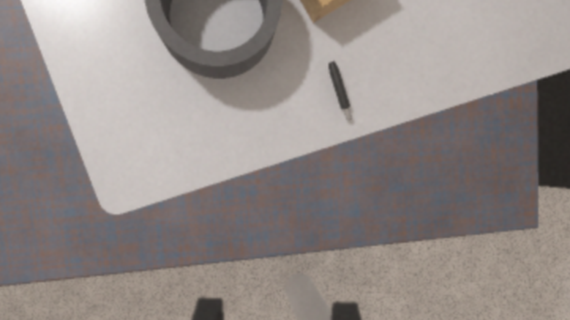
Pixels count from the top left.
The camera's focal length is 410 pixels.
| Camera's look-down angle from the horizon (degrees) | 83 degrees |
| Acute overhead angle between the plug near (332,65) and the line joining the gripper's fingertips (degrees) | 69 degrees |
